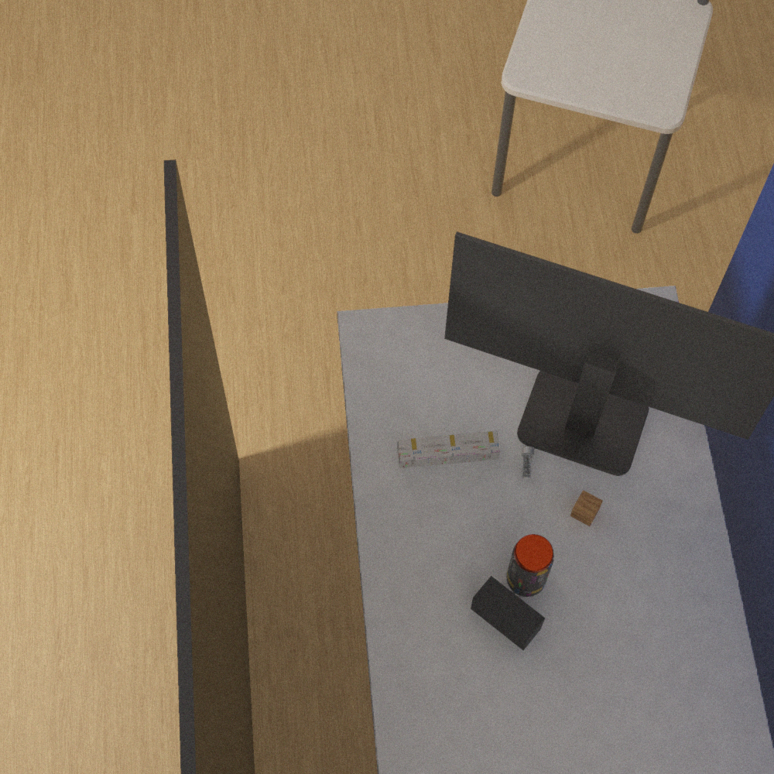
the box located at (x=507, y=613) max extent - 0.12 m
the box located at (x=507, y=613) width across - 0.07 m
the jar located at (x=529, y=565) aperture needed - 0.07 m
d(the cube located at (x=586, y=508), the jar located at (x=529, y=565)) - 0.21 m
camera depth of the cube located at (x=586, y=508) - 2.52 m
